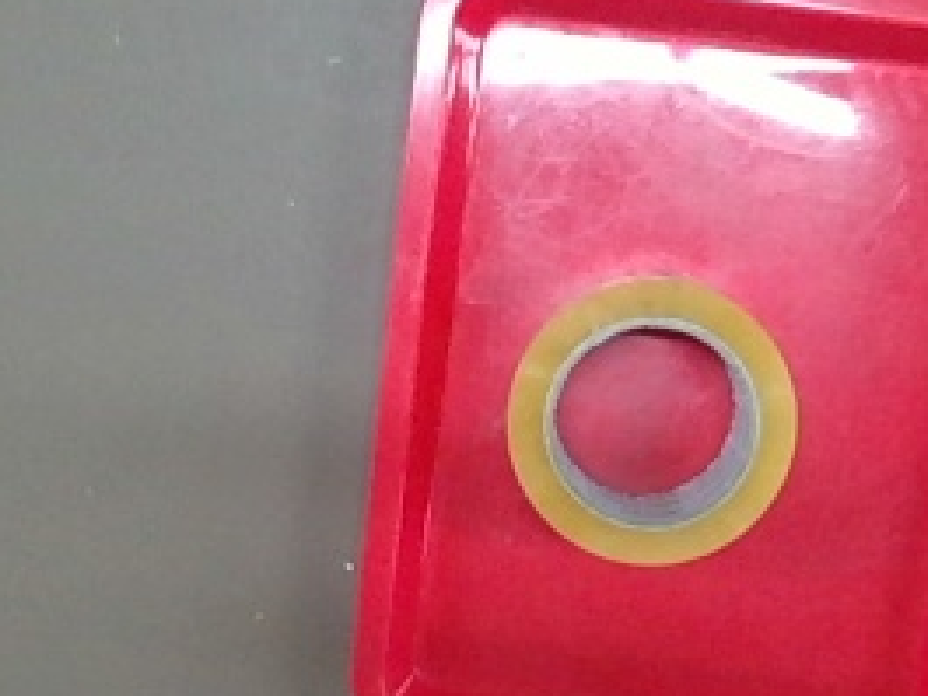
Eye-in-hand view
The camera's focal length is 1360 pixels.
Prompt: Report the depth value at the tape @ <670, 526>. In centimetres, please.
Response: 55.8 centimetres

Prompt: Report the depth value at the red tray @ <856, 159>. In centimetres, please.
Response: 55.0 centimetres

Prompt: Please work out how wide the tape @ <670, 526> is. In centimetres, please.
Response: 11.6 centimetres

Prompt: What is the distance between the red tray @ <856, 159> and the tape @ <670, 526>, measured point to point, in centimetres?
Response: 16.8 centimetres

